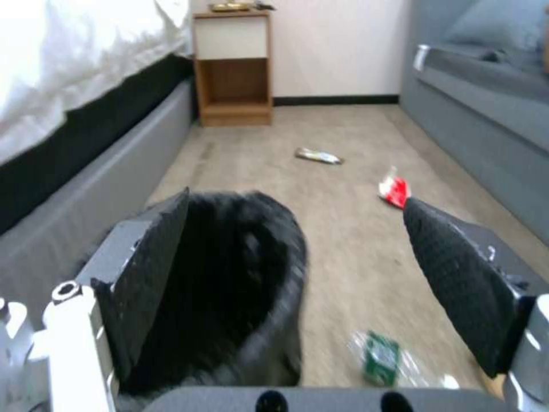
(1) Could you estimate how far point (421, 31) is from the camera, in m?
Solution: 1.535 m.
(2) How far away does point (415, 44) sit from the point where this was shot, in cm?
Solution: 155.6 cm.
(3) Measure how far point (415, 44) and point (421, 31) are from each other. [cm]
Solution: 5.5 cm.
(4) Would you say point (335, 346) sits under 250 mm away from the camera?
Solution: Nope.
